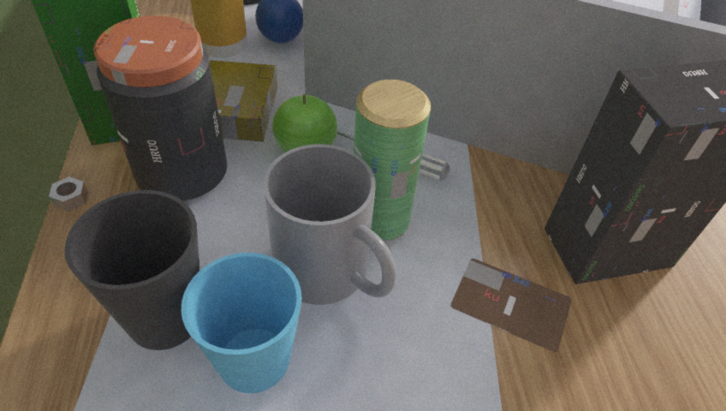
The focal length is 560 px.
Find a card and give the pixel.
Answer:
(513,304)

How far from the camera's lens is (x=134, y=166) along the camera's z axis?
46.9cm

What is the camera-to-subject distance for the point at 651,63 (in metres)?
0.443

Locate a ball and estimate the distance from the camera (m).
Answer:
(279, 20), 0.630 m

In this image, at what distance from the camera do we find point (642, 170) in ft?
1.192

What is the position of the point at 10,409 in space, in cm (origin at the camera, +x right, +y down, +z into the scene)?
(-23.3, 13.5, 37.0)

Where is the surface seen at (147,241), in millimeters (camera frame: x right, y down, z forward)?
(-154, 26, 400)

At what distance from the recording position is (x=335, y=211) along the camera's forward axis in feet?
1.518

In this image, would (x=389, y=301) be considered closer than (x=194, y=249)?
No

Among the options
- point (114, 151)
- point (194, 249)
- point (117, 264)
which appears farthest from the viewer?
point (114, 151)

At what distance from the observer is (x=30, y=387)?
0.381 m

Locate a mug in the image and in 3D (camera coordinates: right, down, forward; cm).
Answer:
(326, 245), at (-2.5, 2.7, 37.9)

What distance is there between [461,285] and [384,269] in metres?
0.102

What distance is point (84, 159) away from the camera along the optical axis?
0.526m

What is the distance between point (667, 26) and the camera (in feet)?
1.375

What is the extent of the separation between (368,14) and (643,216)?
0.942ft

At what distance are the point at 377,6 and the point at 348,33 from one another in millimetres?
45

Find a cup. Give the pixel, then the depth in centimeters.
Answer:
(136, 254), 40.3 centimeters

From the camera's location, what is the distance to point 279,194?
0.422 metres

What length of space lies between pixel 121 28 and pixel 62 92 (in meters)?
0.775

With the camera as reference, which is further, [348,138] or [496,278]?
[348,138]
